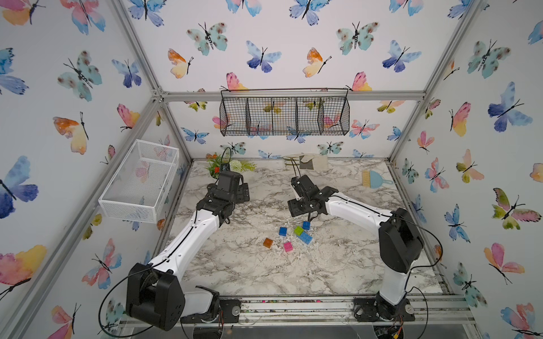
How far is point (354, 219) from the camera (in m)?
0.567
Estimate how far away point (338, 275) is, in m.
0.838
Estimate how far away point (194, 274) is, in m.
0.841
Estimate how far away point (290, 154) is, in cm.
125.5
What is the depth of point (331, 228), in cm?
96.1
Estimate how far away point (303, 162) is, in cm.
121.5
